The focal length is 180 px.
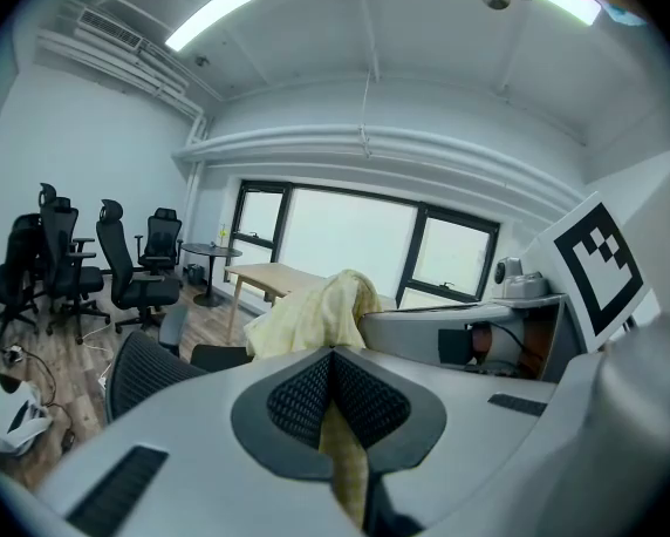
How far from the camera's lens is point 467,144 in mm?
1035

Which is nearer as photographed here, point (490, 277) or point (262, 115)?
point (490, 277)

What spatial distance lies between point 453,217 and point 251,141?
262.4 centimetres

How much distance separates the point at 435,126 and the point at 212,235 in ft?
11.848

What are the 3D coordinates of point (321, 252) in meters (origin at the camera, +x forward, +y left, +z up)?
(2.487, 0.191, 0.225)

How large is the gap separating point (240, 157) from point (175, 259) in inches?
79.73

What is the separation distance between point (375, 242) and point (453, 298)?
48.99 inches

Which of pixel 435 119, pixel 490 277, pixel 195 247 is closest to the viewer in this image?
pixel 435 119

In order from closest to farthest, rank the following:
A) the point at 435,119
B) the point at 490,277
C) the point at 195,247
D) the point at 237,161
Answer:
the point at 435,119 → the point at 490,277 → the point at 195,247 → the point at 237,161

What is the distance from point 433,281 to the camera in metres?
2.092

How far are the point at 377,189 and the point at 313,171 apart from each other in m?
0.854

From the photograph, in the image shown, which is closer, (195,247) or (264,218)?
(195,247)

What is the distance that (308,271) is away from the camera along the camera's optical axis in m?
2.564

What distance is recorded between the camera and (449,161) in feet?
4.268

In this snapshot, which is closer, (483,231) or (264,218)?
(483,231)

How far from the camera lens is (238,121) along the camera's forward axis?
2.243 meters

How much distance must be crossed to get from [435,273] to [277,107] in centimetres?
330.0

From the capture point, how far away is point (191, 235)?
9.204 ft

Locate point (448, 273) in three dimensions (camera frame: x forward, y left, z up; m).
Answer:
(2.032, -1.430, -0.072)

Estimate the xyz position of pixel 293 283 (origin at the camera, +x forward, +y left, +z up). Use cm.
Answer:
(156.2, 37.4, -13.3)

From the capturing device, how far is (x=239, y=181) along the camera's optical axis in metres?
2.678

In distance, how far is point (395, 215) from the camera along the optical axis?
2151mm

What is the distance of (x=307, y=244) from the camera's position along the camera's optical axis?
100.28 inches
